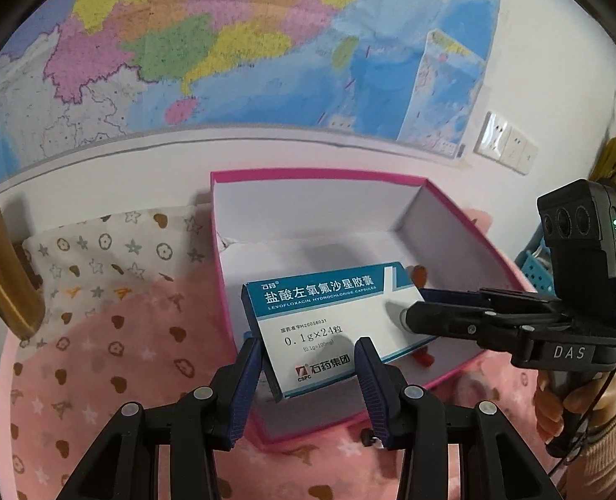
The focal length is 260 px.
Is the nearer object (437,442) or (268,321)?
(437,442)

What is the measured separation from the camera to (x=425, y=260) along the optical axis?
0.35 metres

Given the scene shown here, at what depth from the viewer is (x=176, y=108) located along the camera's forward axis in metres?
0.21

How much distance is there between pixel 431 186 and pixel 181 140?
0.32 m

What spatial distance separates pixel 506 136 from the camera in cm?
34.5

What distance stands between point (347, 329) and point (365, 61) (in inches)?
11.16

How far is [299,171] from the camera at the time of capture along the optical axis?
0.27 meters

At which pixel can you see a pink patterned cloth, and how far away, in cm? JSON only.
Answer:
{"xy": [112, 381], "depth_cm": 16.2}

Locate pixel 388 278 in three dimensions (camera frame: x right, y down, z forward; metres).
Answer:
(0.050, 0.017, 0.154)

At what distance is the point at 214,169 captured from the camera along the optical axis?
27.9 cm

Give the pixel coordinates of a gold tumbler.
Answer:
[0,268]

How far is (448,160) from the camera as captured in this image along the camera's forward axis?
364mm

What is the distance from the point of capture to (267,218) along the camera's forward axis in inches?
11.92

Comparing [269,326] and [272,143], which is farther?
[272,143]

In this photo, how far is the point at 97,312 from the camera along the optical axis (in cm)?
21.0

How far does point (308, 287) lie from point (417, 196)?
289mm

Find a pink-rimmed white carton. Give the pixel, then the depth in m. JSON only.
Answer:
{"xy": [317, 174], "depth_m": 0.282}

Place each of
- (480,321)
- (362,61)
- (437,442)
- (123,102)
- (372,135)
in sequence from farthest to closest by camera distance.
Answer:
(372,135) > (362,61) > (123,102) > (480,321) > (437,442)

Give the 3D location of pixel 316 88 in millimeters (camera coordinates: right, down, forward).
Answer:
(9, -181, 246)

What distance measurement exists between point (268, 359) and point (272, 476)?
0.12 metres

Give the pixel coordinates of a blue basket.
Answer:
(538, 268)
